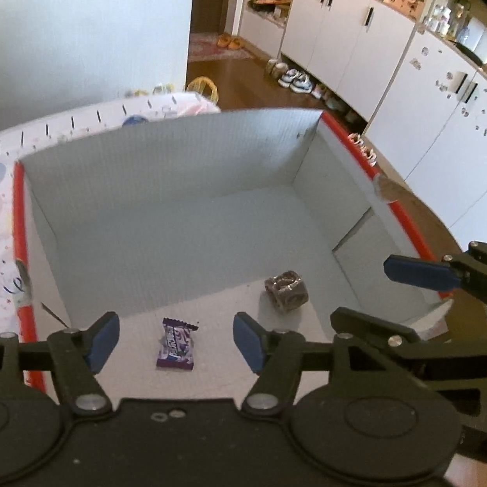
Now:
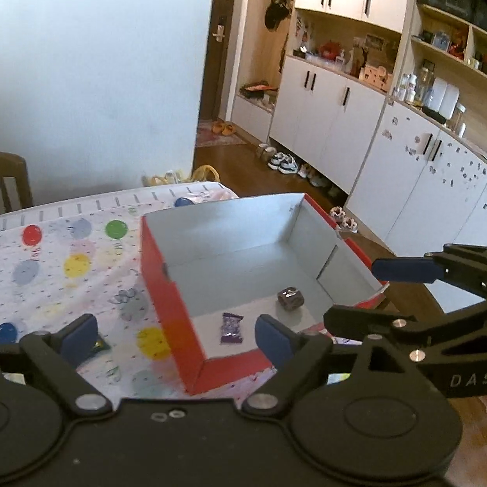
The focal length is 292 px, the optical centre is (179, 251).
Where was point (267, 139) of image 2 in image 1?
[278, 54]
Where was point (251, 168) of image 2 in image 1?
[260, 85]
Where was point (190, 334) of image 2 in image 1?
hidden
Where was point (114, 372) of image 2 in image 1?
hidden
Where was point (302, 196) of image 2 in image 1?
[317, 116]
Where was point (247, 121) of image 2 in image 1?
[256, 35]
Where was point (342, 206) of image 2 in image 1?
[361, 134]
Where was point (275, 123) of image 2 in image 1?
[287, 38]
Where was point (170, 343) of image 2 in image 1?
hidden
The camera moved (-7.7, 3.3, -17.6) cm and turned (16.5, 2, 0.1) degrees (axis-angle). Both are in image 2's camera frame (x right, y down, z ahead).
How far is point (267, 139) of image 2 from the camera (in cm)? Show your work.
In image 1: (278, 54)
Lens distortion: too large to triangulate
Depth ≈ 244.6 cm
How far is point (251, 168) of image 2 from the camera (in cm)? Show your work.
In image 1: (260, 85)
Lens distortion: too large to triangulate
Depth ≈ 229.4 cm
